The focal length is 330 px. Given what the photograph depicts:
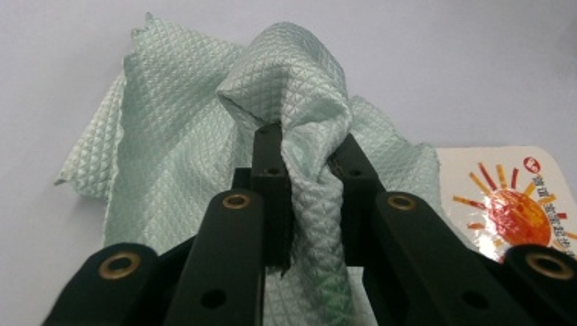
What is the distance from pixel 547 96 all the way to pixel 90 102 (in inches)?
8.08

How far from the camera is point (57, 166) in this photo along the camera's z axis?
12.0cm

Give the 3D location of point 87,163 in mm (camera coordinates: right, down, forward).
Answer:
(-61, 0, 98)

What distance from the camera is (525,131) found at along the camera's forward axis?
150mm

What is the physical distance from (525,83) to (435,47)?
4.6 centimetres

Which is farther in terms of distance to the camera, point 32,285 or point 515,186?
point 515,186

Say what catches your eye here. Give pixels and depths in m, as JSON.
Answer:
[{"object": "pale green quilted cloth", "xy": [177, 111], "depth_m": 0.109}, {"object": "white board book", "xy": [516, 206], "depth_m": 0.124}]

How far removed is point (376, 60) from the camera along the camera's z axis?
156 mm

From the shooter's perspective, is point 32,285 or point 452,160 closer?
point 32,285

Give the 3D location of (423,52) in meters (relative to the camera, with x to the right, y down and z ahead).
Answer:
(0.065, -0.054, 0.161)

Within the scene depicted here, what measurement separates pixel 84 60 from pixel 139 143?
2.58 inches

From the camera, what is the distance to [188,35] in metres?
0.11

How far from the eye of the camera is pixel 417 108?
148 mm

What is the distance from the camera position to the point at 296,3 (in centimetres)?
16.3

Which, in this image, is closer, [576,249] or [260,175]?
[260,175]

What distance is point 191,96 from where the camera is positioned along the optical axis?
0.363ft

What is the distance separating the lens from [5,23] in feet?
0.46
